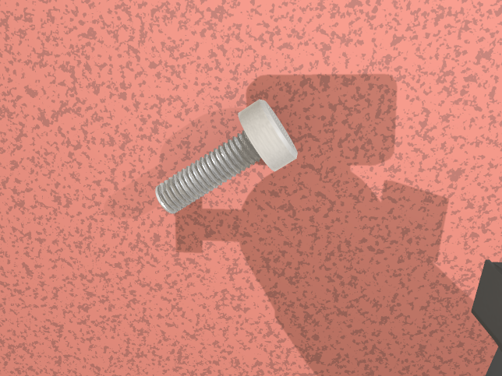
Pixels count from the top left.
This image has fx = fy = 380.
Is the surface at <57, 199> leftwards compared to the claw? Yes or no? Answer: yes
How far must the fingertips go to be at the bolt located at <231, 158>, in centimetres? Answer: ~12.3 centimetres
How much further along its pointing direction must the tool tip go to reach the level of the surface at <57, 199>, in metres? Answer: ~0.158 metres
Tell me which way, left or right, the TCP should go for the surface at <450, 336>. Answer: right
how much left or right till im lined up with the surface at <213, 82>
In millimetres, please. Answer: left by 15 millimetres
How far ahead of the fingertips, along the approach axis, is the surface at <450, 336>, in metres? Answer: ~0.126 metres
